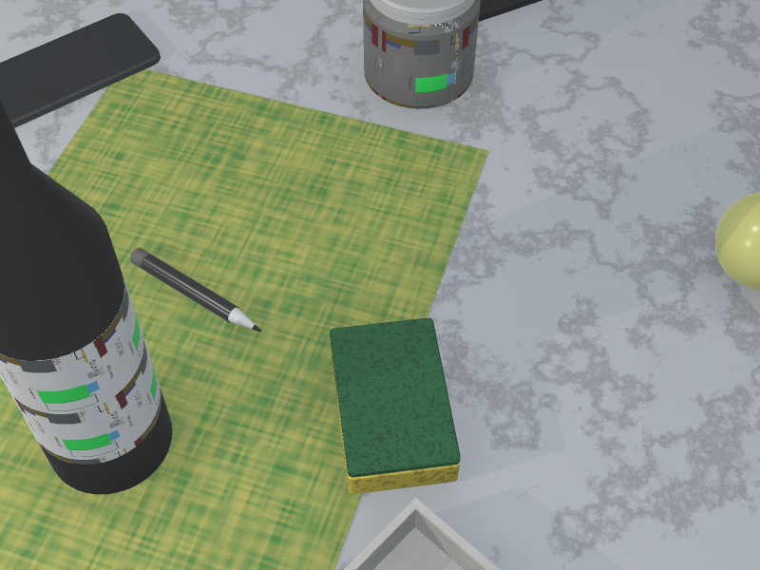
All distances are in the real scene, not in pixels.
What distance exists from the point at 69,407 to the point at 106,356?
0.125ft

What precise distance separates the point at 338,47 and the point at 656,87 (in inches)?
10.15

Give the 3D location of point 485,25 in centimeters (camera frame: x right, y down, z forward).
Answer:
(8.8, -21.7, 87.5)

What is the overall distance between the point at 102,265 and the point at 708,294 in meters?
0.417

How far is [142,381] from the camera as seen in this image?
57.3 cm

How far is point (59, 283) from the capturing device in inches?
18.63

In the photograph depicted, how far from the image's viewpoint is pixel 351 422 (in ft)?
2.032

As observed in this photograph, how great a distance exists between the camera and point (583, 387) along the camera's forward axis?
66.9 centimetres

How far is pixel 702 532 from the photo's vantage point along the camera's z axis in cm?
61.1

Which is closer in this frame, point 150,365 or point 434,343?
point 150,365

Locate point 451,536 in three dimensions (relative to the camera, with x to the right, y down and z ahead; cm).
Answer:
(4.0, 13.9, 57.8)

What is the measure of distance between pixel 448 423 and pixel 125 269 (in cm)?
25.7

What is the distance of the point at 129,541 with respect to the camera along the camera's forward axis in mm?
607

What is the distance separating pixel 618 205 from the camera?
2.487 ft

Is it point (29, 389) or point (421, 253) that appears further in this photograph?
point (421, 253)

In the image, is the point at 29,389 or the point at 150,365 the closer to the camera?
the point at 29,389

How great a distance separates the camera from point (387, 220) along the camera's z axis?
74.9 centimetres
